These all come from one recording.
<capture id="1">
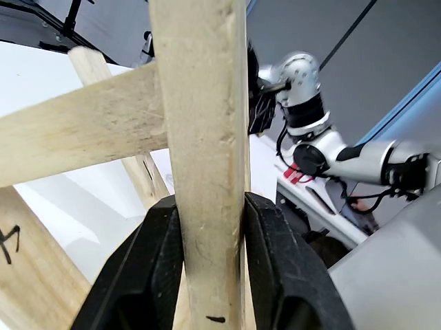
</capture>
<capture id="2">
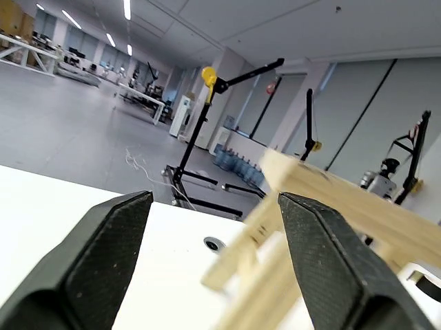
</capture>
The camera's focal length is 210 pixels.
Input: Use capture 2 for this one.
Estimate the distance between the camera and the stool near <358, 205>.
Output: about 162 millimeters
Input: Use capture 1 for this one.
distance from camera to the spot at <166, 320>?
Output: about 63 millimeters
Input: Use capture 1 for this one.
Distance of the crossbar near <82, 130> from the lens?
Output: about 86 millimeters
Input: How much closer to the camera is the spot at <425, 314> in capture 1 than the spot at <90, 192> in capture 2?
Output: 247 millimeters
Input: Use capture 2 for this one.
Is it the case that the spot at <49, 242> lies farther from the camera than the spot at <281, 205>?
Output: yes
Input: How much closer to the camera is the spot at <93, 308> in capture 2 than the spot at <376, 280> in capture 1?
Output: 155 millimeters
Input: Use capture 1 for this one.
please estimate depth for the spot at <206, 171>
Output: about 68 millimeters
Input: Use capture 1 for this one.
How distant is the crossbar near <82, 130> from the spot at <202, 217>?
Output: about 62 millimeters
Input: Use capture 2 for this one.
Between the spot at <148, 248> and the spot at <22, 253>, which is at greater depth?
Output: the spot at <148, 248>
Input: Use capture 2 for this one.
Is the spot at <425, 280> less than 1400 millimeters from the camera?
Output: yes
